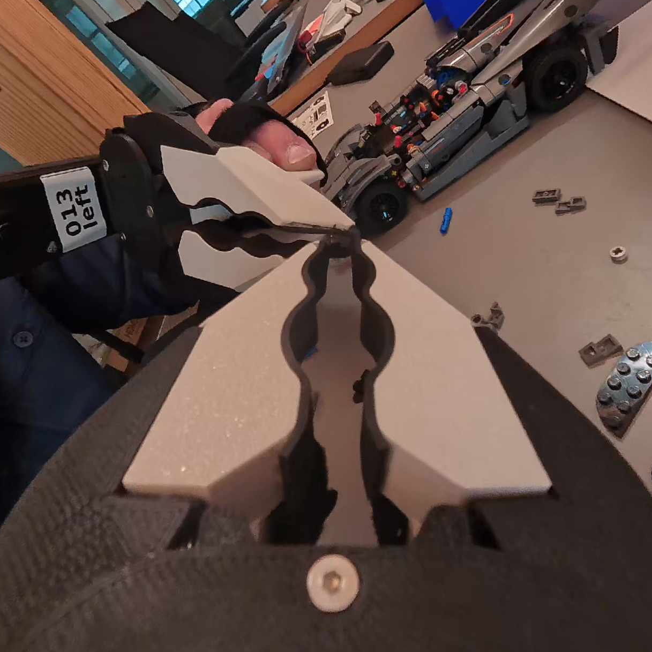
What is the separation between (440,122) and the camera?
12.54 inches

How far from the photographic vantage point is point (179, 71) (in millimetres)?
1285

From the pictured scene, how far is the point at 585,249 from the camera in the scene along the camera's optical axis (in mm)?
237

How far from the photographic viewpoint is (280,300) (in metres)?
0.102

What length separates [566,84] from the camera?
0.993 feet

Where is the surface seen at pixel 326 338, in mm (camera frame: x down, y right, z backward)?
(7, 1, -343)

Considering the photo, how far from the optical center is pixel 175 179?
194 mm

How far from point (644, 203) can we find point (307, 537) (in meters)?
0.264

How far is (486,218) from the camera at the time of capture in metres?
0.302

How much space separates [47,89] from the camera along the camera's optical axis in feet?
2.143

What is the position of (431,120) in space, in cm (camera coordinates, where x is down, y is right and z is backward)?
(-18.0, 9.1, -35.6)

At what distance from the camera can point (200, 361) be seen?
0.286 ft

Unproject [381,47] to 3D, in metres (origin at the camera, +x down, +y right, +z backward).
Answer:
(-0.418, 0.083, -0.604)

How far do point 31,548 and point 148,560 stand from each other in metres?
0.018
